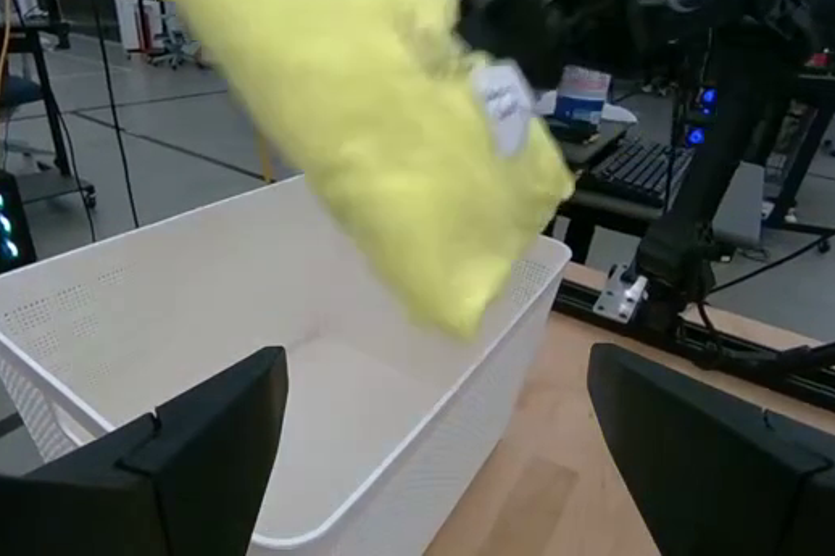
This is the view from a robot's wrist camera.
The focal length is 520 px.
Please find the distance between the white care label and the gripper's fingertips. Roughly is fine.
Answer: about 17 cm
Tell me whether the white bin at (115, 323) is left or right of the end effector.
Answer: left
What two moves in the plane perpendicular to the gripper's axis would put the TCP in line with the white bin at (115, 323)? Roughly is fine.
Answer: left by 23 cm, down by 13 cm
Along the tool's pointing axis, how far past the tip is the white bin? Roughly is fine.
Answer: about 29 cm
